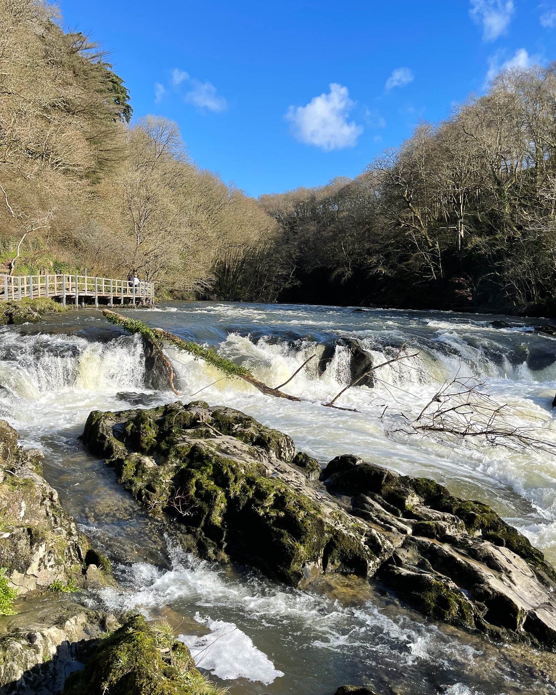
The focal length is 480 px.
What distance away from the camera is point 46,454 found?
770 centimetres

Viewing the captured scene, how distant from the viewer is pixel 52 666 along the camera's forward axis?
2939 mm

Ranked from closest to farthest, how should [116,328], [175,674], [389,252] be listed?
[175,674], [116,328], [389,252]

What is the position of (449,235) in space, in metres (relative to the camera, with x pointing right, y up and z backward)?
(12.53, 8.20, -34.94)

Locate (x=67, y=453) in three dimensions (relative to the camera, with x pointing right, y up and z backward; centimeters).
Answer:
(-346, -174, -785)

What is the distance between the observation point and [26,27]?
2278 cm

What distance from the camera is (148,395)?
12047mm

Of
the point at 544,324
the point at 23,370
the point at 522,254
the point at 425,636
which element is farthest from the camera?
the point at 522,254

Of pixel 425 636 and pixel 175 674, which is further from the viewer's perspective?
pixel 425 636

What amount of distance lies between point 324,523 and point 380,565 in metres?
0.76

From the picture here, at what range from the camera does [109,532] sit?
5492mm

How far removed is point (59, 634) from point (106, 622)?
1.57 feet

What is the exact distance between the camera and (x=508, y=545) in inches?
233

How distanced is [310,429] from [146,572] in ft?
18.4

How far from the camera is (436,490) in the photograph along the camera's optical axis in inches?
276

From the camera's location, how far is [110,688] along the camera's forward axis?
2.53 m

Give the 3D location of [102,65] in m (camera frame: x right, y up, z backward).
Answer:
(-11.25, 18.13, -30.66)

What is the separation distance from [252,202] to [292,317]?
142 ft

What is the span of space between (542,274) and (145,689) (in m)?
29.2

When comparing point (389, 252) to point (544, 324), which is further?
point (389, 252)

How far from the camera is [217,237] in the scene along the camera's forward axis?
153 feet

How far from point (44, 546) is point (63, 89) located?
2721cm

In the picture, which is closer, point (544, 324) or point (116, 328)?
point (116, 328)
